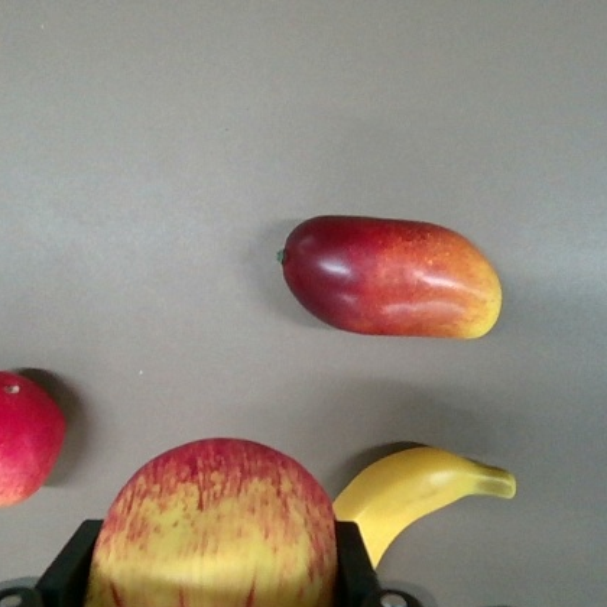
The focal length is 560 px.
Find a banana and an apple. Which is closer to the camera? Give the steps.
Banana: at (411, 483), depth ≈ 32.6 cm
Apple: at (211, 578), depth ≈ 11.7 cm
Compare the depths: 11.7 < 32.6
Closer: apple
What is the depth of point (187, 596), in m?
0.116
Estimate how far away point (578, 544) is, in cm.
35.6
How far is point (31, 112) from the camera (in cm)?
34.0
